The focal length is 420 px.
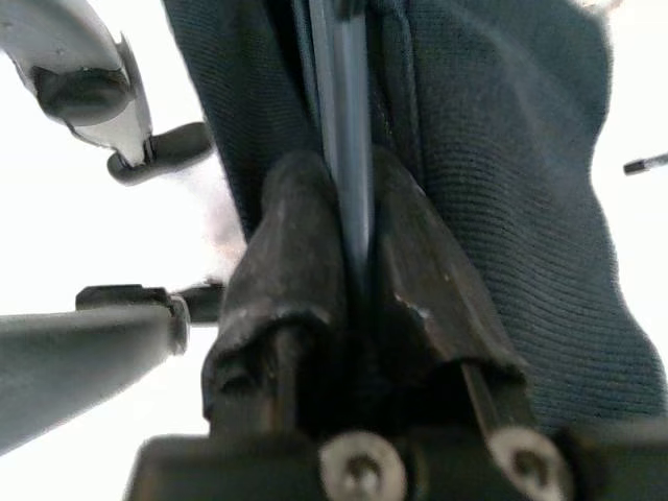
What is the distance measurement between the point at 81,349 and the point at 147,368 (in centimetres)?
8.9

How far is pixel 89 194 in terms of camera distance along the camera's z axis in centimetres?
70.3

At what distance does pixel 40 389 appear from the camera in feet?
0.790

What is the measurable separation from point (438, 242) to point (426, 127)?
38 mm

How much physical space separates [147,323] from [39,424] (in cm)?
12.3

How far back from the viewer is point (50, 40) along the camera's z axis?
31.1 centimetres

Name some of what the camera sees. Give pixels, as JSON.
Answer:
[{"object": "slim grey hanger bar", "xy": [346, 94]}]

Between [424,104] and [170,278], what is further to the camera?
[170,278]

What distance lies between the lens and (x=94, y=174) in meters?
0.705

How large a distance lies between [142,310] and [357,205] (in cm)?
35.9

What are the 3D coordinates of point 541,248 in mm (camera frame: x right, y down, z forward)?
(42, 1, 86)

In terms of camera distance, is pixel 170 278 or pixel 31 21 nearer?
pixel 31 21

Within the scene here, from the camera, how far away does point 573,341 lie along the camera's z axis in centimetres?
8.2

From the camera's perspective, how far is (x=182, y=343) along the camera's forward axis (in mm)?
428

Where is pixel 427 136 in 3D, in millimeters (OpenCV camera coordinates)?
(20, -23, 89)

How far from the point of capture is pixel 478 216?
0.275 ft

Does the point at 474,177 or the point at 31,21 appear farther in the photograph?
the point at 31,21

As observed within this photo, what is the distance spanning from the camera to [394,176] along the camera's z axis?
7.1 centimetres
